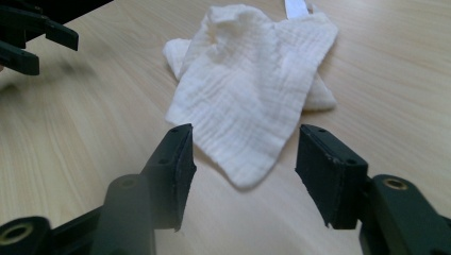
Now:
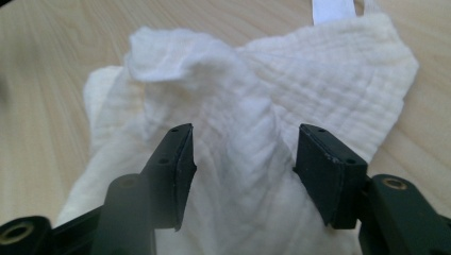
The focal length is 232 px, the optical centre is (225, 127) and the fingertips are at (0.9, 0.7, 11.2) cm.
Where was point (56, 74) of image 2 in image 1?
[128, 55]
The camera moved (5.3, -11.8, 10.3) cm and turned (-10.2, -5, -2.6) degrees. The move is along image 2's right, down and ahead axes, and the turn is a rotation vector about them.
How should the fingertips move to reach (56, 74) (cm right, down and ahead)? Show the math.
In image 1: (128, 55)
Lens distortion: small
With the camera's turn undone = (128, 55) rotated by (10.2, 5, 2.6) degrees = (149, 6)
Disparity in x = 149 - 56 = 93 px
Pixels from centre = 149 - 225 = -76 px
Depth = (focal length * move right - pixels from centre * move ahead) / disparity = (232 * 5.3 - (-76) * 10.3) / 93 = (1229.6 - (-782.8)) / 93 = 2012.4 / 93 = 21.6 cm
Right of the camera = (x - centre x) * depth / focal length = (56 - 225) * 21.6 / 232 = -15.7 cm
Down from the camera = (y - centre y) * depth / focal length = (74 - 127) * 21.6 / 232 = -4.9 cm
From the fingertips = (right, down, depth) - fingertips = (-15.7, -4.9, 21.6) - (0.9, 0.7, 11.2) = (-16.6, -5.6, 10.4) cm
Would the fingertips close on that exact spot? no
